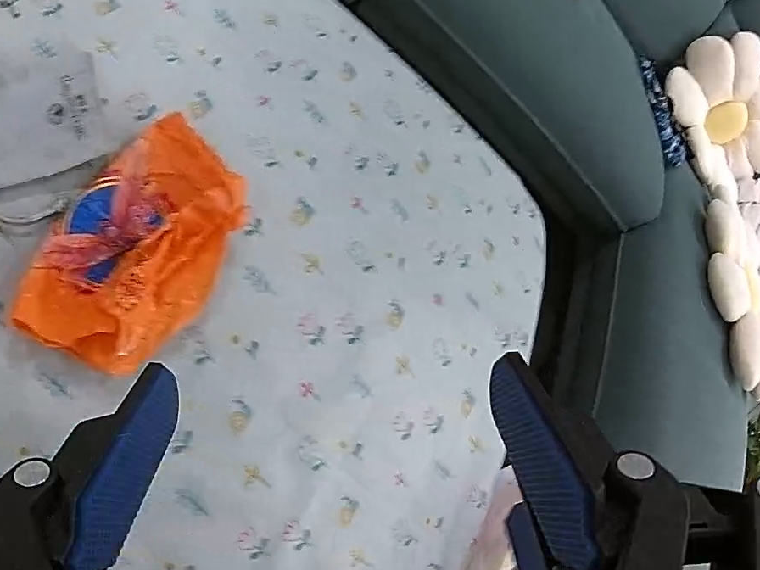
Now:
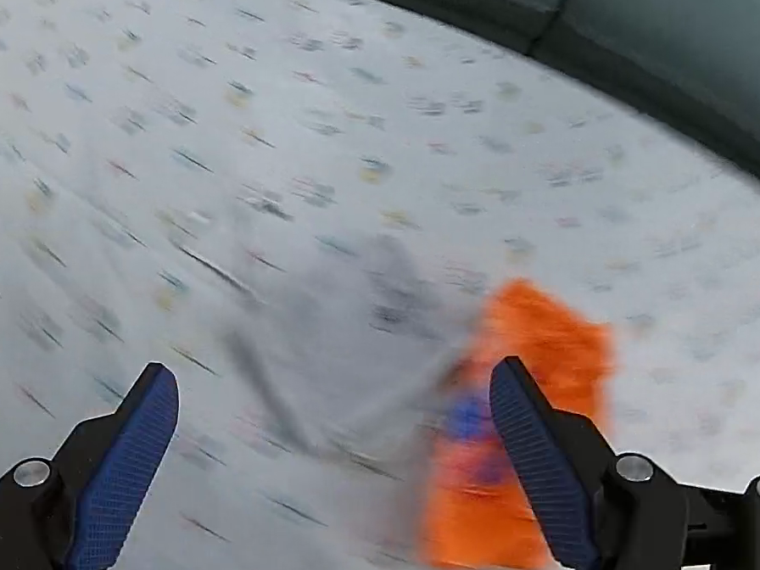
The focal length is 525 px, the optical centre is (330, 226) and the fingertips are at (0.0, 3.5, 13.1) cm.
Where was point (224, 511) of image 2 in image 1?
out of view
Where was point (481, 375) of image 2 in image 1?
[118, 185]
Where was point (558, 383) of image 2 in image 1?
[183, 214]
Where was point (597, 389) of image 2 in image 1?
[225, 237]
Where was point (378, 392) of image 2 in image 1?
[25, 167]
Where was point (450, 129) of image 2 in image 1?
out of view
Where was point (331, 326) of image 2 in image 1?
[10, 106]
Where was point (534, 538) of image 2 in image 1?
[112, 338]
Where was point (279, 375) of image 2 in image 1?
out of view
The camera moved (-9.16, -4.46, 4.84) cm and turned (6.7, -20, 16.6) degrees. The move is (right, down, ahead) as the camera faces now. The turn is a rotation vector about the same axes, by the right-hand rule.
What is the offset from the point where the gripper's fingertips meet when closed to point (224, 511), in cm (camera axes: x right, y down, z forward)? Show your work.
Match in image 1: out of view, so can't triangulate
Depth ≈ 20.3 cm
Right of the camera ≈ -4.7 cm
Down from the camera ≈ 12.6 cm
From the fingertips = (right, down, depth) - fingertips = (-4.7, 12.6, 20.3) - (0.0, 3.5, 13.1) = (-4.7, 9.1, 7.2) cm
Between the fingers? no
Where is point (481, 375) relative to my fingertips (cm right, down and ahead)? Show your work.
Match in image 1: (118, 185)
Lens distortion: too large to triangulate
Depth ≈ 24.4 cm
Right of the camera ≈ 7.4 cm
Down from the camera ≈ 7.4 cm
From the fingertips = (right, down, depth) - fingertips = (7.4, 7.4, 24.4) - (0.0, 3.5, 13.1) = (7.4, 3.9, 11.3) cm
Between the fingers? no
